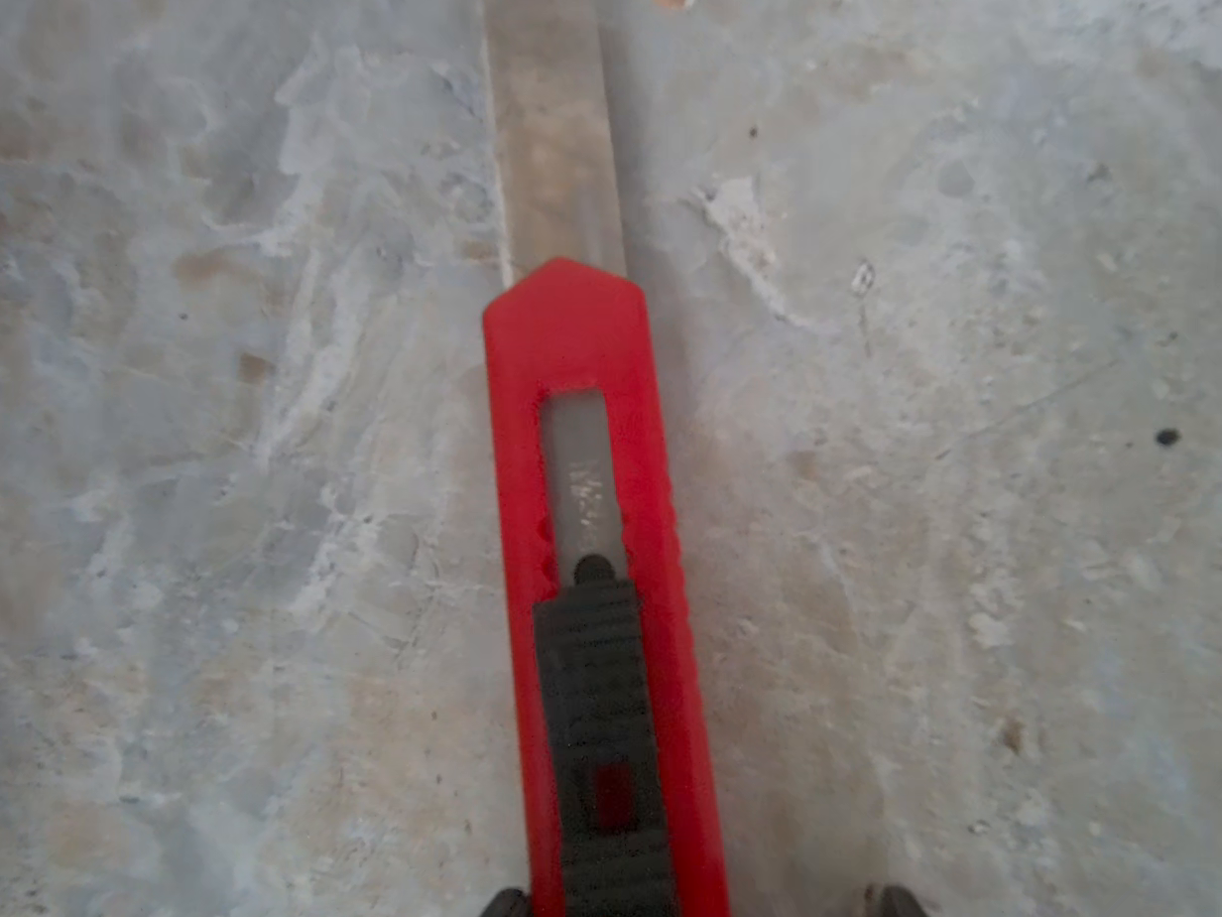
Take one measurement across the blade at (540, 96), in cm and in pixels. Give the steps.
True size ≈ 1.8 cm
Opposite edges: (490, 101), (606, 91)
Size in the image = √((606 - 490)² + (101 - 91)²) = 116 px
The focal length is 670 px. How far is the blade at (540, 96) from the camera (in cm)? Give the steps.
Depth = focal length · true size / size in the image = 670 · 1.8 / 116 = 10.4 cm
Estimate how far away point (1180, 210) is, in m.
0.10
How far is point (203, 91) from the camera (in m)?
0.11
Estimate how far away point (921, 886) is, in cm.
9.7
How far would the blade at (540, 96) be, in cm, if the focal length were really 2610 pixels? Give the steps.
Depth = focal length · true size / size in the image = 2610 · 1.8 / 116 = 40.5 cm
